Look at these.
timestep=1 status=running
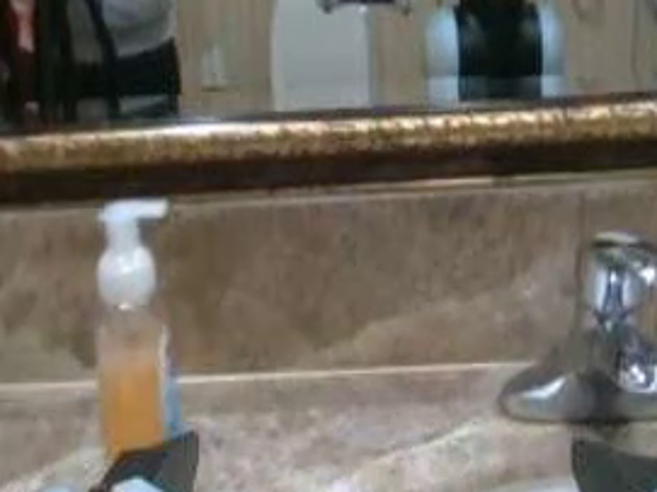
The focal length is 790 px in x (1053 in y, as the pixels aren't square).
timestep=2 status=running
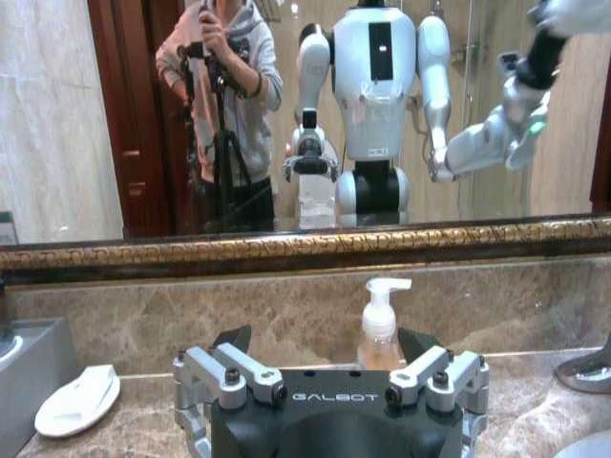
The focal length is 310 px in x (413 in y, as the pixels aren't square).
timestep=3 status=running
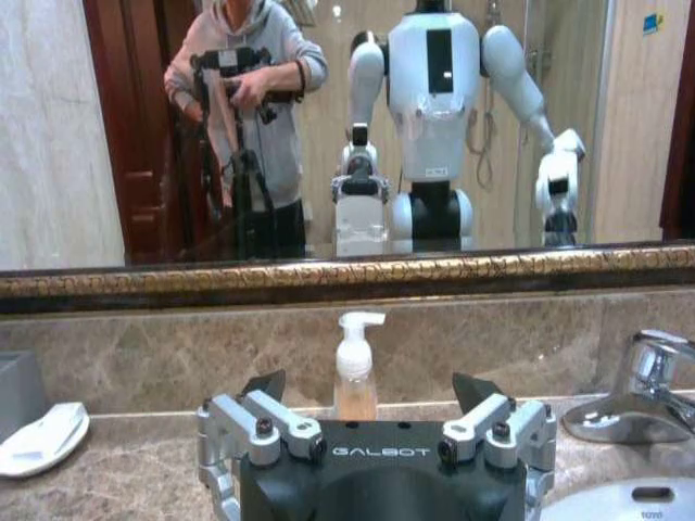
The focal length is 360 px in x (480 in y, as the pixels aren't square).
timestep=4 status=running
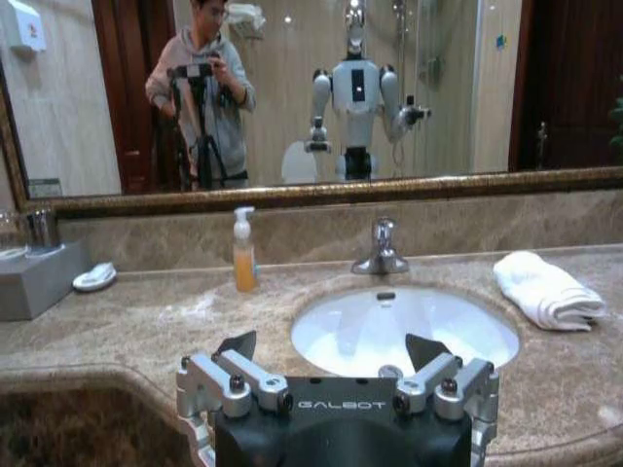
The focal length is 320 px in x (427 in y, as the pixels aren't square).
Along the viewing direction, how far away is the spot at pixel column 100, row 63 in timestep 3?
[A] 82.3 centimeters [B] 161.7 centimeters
A

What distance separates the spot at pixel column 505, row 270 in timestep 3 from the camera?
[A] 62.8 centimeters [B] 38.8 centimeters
B

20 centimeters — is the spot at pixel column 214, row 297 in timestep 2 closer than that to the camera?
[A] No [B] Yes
A

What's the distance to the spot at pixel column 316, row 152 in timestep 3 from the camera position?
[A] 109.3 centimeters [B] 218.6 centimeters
B

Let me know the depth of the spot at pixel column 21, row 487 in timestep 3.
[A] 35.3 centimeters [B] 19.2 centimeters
A

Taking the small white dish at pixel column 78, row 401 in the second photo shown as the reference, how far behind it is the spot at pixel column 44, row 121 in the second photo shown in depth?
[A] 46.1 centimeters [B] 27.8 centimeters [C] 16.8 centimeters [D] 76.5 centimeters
B

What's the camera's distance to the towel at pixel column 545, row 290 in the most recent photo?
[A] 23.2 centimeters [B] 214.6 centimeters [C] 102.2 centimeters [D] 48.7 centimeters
D

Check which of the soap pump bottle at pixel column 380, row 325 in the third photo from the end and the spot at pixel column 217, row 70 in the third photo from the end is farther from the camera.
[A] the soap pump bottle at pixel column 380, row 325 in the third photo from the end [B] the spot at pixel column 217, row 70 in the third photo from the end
B

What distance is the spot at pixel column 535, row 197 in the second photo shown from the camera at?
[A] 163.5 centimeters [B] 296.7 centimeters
A

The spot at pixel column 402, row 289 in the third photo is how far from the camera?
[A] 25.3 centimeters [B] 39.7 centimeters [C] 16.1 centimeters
B

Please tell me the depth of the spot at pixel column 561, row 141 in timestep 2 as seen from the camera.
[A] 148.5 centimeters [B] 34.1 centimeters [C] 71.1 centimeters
A

